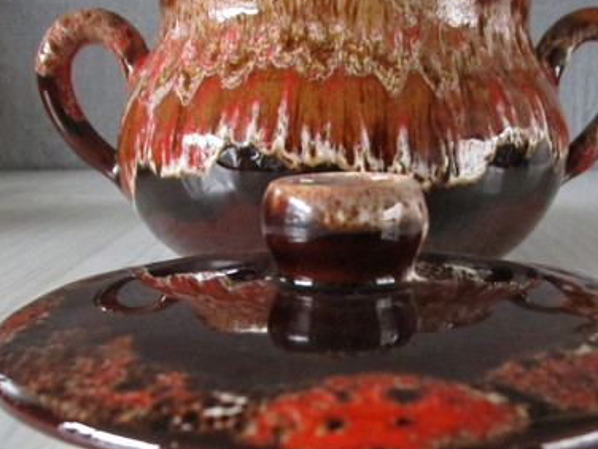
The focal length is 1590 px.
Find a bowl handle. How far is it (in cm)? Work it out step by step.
Location: (64, 88)
Edges: (81, 160), (86, 8)
Size in the image = √((86 − 81)² + (160 − 8)²) = 152 px
Real size ≈ 3.7 cm
Distance from the camera = focal length × real size / size in the image = 1590 × 3.7 / 152 = 38.7 cm
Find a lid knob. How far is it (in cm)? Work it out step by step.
Location: (344, 228)
Edges: (263, 230), (427, 225)
Size in the image = √((427 − 263)² + (230 − 225)²) = 164 px
Real size ≈ 2.7 cm
Distance from the camera = focal length × real size / size in the image = 1590 × 2.7 / 164 = 26.2 cm
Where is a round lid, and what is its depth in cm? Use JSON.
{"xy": [345, 360], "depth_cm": 23.5}
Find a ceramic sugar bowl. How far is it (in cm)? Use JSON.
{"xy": [342, 102], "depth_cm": 33.0}
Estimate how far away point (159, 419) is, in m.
0.220
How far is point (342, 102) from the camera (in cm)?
33.0
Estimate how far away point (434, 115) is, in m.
0.333
